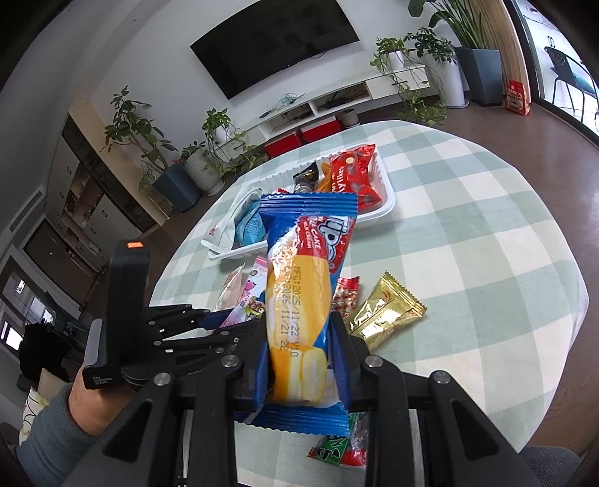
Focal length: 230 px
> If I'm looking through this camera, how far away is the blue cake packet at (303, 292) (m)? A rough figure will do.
Depth: 0.10 m.
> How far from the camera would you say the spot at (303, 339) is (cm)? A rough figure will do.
9 cm.
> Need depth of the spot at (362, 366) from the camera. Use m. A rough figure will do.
Maybe 0.08 m.
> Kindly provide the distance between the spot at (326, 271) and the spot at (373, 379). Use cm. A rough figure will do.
The distance is about 5 cm.
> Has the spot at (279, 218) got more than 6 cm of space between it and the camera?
Yes
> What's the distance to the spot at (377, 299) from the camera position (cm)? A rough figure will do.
Approximately 17 cm.
